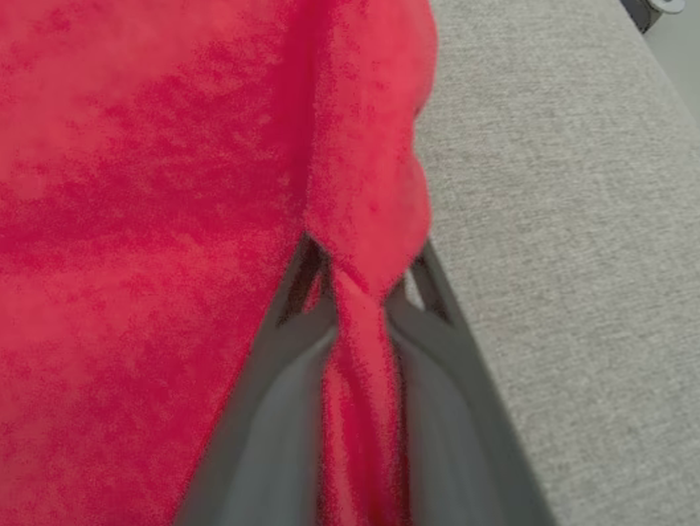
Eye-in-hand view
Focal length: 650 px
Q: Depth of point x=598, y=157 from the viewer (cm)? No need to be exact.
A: Approximately 20 centimetres.
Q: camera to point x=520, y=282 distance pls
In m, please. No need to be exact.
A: 0.18 metres, roughly.
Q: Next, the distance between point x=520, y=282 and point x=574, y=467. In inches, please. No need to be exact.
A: roughly 2 inches
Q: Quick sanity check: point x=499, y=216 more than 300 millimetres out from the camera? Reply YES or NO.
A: NO.
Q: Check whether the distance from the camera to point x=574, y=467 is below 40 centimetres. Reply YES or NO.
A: YES.
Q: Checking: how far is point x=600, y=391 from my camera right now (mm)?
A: Around 175 millimetres.
